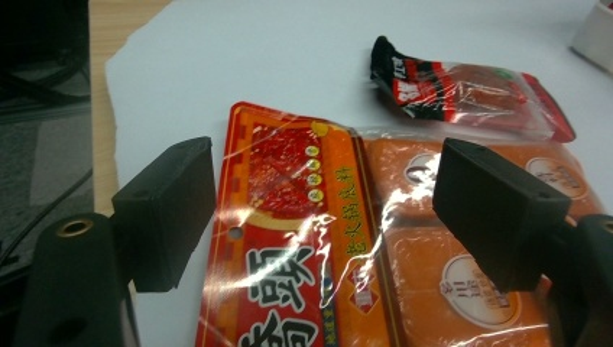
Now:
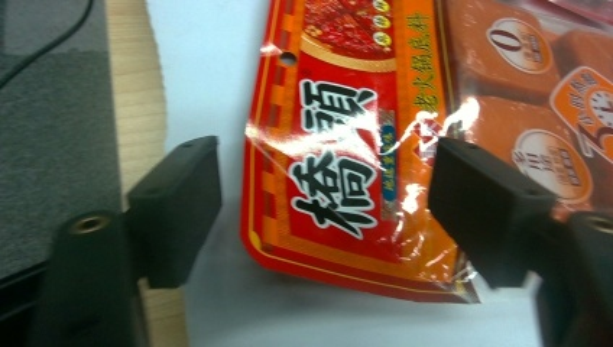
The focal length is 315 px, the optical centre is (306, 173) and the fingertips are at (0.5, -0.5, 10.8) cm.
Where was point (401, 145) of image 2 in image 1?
[338, 295]
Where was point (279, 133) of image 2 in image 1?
[229, 309]
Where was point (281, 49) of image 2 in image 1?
[229, 226]
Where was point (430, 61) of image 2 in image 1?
[357, 209]
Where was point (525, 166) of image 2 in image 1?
[454, 297]
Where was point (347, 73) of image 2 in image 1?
[287, 234]
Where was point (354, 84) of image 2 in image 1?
[293, 244]
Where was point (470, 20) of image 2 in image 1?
[388, 164]
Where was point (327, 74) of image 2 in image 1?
[269, 240]
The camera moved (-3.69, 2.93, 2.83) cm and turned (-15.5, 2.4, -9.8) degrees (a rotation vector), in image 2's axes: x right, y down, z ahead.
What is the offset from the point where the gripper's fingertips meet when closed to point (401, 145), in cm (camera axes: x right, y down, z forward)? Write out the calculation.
Same point in image 1: (338, 295)
Lens distortion: small
With the camera's turn undone = (338, 295) rotated by (15.5, -2.4, 9.8) degrees = (310, 207)
Shift in x = 310 - 401 = -91 px
Pixels from centre = 310 - 306 = 4 px
Depth = (focal length * move right - pixels from centre * move ahead) / shift = (315 * (-3.69) - 4 * 2.83) / (-91) = (-1162.35 - 11.32) / (-91) = -1173.67 / (-91) = 12.9 cm
Right of the camera = (x - centre x) * depth / focal length = (401 - 306) * 12.9 / 315 = 3.9 cm
Down from the camera = (y - centre y) * depth / focal length = (145 - 173) * 12.9 / 315 = -1.1 cm
From the fingertips = (right, down, depth) - fingertips = (3.9, -1.1, 12.9) - (0.5, -0.5, 10.8) = (3.4, -0.6, 2.1) cm
Between the fingers? no
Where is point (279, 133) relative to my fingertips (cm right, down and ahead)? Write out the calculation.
Same point in image 1: (229, 309)
Lens distortion: small
With the camera's turn undone = (229, 309) rotated by (15.5, -2.4, 9.8) degrees = (207, 203)
Shift in x = 207 - 279 = -72 px
Pixels from centre = 207 - 306 = -99 px
Depth = (focal length * move right - pixels from centre * move ahead) / shift = (315 * (-3.69) - (-99) * 2.83) / (-72) = (-1162.35 - (-280.17)) / (-72) = -882.18 / (-72) = 12.3 cm
Right of the camera = (x - centre x) * depth / focal length = (279 - 306) * 12.3 / 315 = -1.1 cm
Down from the camera = (y - centre y) * depth / focal length = (133 - 173) * 12.3 / 315 = -1.6 cm
From the fingertips = (right, down, depth) - fingertips = (-1.1, -1.6, 12.3) - (0.5, -0.5, 10.8) = (-1.6, -1.1, 1.5) cm
Between the fingers? no
